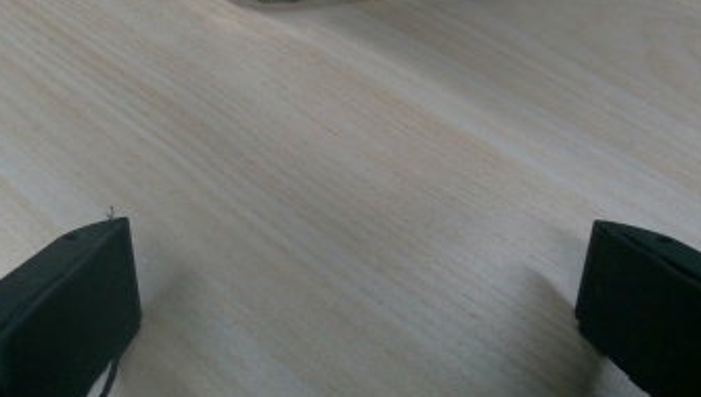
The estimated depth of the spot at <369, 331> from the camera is 10cm.
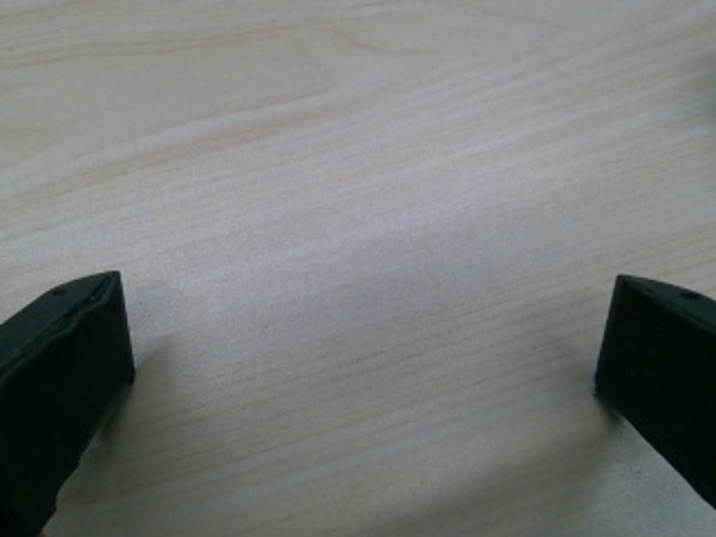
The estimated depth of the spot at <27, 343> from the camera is 6cm.
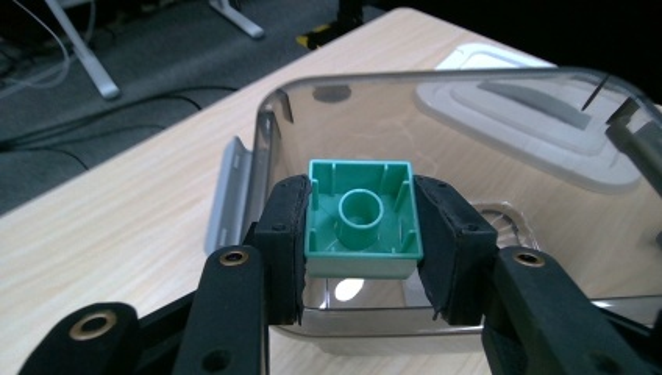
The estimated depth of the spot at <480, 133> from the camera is 26cm.
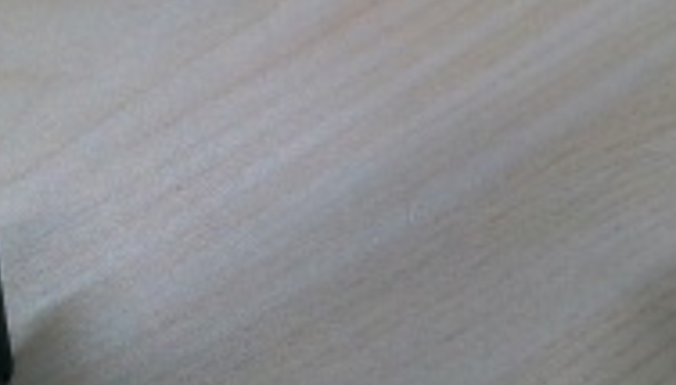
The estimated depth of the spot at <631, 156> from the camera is 11cm.
